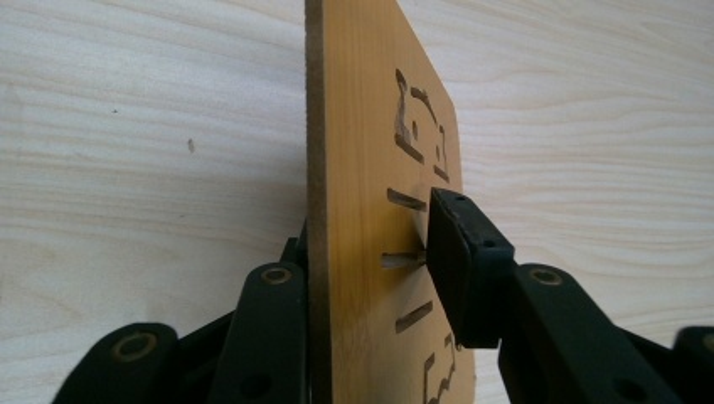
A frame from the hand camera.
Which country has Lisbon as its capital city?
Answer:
Portugal
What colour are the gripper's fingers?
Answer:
Black
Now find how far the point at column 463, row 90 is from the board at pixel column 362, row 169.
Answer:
14.6 cm
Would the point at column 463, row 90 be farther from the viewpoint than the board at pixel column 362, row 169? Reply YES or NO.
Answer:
YES
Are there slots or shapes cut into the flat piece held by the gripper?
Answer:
Yes, it has several slots and shapes cut into it.
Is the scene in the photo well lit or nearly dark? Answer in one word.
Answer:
Well-lit
